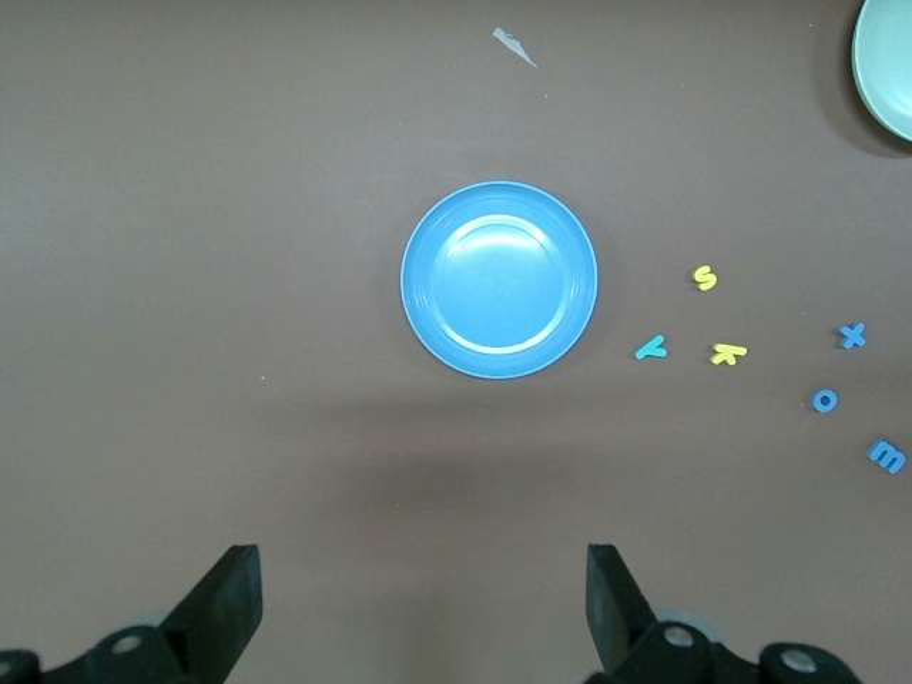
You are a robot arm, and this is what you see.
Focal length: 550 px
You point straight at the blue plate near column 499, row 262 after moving 50 millimeters right and 114 millimeters up.
